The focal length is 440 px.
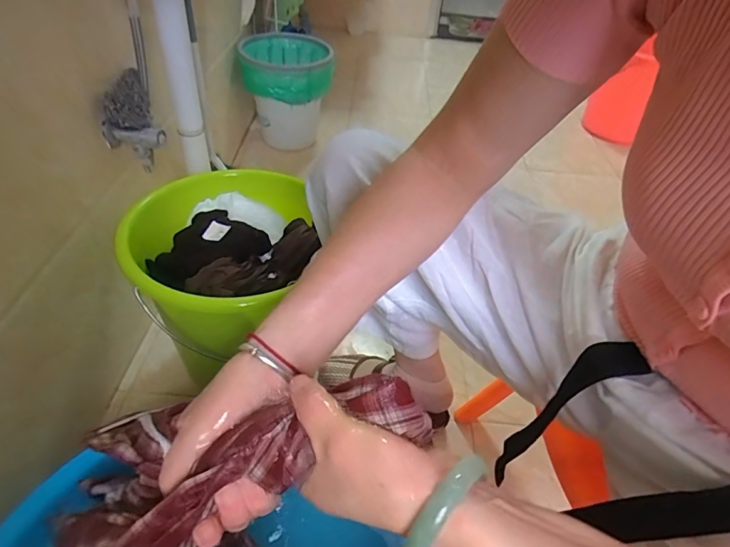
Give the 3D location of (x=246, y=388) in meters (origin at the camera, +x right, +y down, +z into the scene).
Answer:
(-0.080, 0.078, 0.296)

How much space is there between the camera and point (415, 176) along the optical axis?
1.159 ft

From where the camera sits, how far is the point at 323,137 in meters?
1.404

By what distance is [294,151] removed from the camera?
1.361 m

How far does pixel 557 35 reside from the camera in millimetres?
251

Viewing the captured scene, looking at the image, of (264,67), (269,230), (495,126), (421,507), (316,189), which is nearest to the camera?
(421,507)

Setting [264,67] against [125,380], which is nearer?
[125,380]

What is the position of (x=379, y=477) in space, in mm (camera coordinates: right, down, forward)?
(7, 105, 225)

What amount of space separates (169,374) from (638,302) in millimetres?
730

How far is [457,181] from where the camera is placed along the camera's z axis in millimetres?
346

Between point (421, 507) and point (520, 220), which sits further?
point (520, 220)

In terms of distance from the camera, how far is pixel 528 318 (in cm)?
43.6

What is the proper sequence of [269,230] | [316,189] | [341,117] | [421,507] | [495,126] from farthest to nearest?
[341,117] > [269,230] > [316,189] > [495,126] > [421,507]

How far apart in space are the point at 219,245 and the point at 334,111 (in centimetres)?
107.7

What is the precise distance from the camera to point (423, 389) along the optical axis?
2.341ft

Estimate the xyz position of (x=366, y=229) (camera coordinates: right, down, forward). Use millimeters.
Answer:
(2, -35, 349)

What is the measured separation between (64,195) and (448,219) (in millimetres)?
512

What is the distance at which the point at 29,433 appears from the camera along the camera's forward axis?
557 millimetres

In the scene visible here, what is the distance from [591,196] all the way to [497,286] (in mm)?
1019

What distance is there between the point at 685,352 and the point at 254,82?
3.795ft

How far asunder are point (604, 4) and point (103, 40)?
2.734 feet

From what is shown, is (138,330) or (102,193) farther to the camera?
(138,330)

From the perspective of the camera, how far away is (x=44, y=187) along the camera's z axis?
0.542 metres
